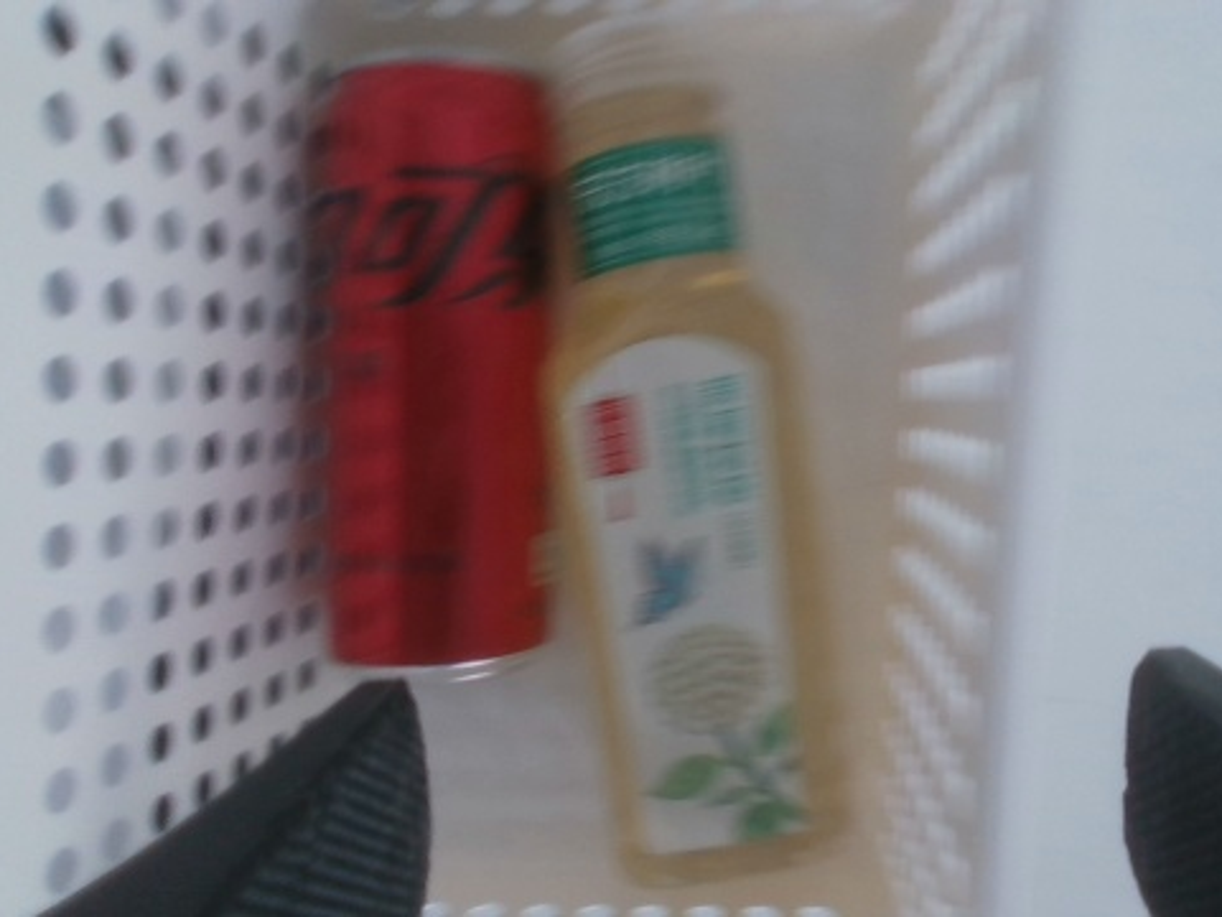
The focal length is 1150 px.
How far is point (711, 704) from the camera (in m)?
0.248
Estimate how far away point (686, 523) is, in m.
0.243
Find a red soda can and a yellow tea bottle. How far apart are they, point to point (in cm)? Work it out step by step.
Red soda can: at (431, 383), depth ~ 24.4 cm
Yellow tea bottle: at (688, 533), depth ~ 24.3 cm
Offset across the image ~ 6.3 cm
Depth offset = 24.4 - 24.3 = 0.1 cm
Straight-line distance = sqrt(offset across the image**2 + depth offset**2) = sqrt(6.3**2 + 0.1**2) = 6.3 cm
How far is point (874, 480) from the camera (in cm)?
29.5
